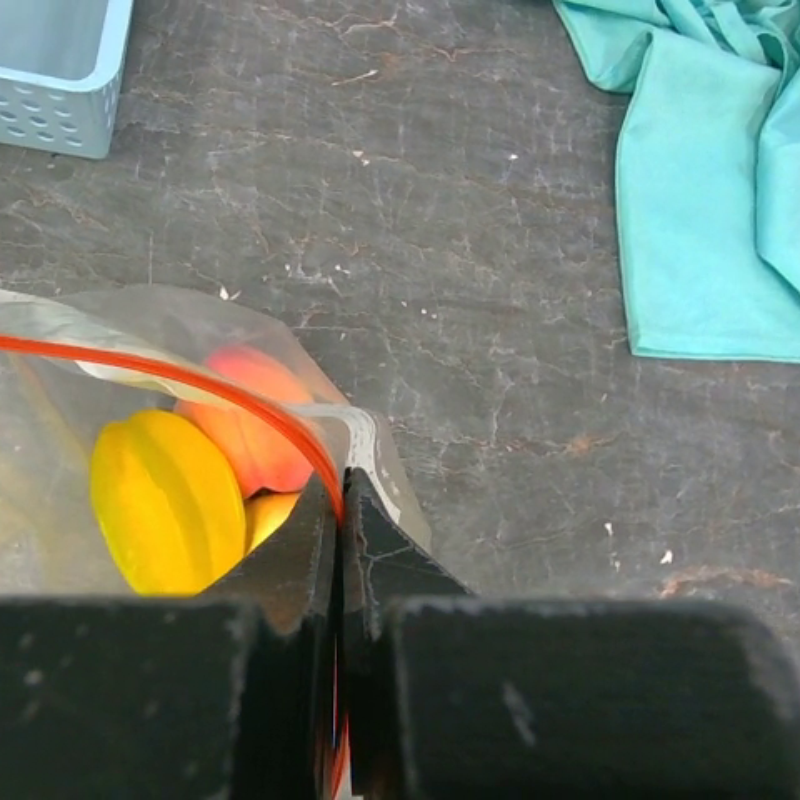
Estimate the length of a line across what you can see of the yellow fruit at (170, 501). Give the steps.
Real size ≈ 6.0 cm
Endpoints: (102, 528), (234, 476)
Size in the image = √((234 − 102)² + (528 − 476)²) = 142 px
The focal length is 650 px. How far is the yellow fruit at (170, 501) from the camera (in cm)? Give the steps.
Distance = focal length × real size ÷ size in the image = 650 × 6.0 ÷ 142 = 27.5 cm
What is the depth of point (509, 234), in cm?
43.5
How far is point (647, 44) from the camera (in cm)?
43.2
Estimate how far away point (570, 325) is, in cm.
43.6
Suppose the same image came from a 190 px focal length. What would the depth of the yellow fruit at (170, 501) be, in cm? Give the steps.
Distance = focal length × real size ÷ size in the image = 190 × 6.0 ÷ 142 = 8.0 cm
